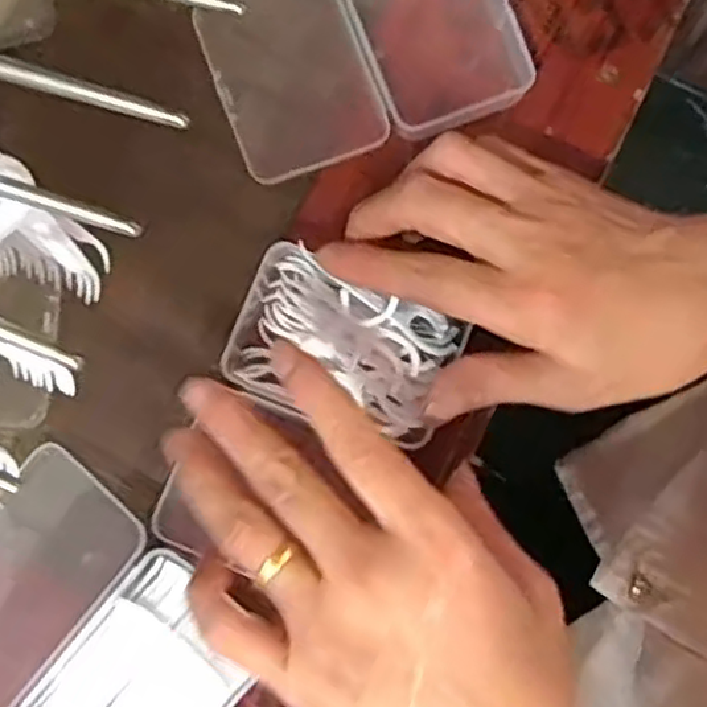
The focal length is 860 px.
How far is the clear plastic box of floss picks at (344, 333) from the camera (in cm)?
33.6
